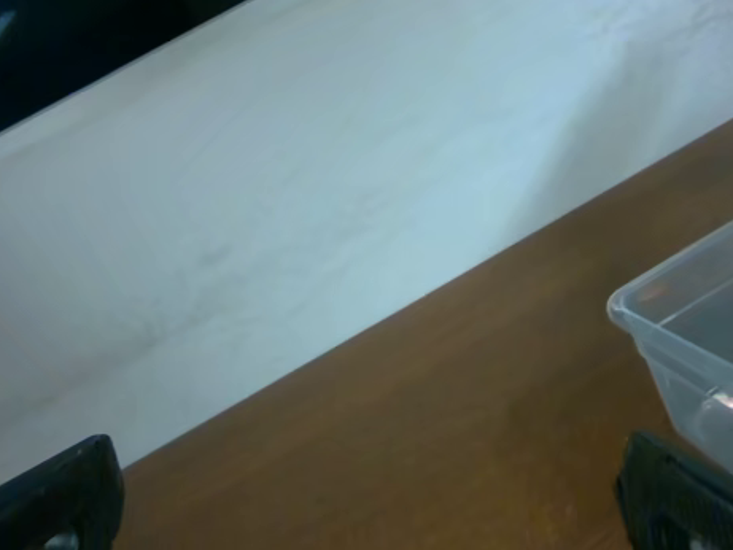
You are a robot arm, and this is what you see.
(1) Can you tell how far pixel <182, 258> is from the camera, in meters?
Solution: 0.582 meters.
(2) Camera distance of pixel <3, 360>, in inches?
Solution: 22.7 inches.
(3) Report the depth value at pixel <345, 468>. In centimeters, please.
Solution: 43.8 centimeters.
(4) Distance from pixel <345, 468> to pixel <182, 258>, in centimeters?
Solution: 30.0 centimeters.
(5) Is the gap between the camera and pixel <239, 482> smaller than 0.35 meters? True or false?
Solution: False.
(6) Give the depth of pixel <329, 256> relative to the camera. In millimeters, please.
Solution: 612 millimeters.
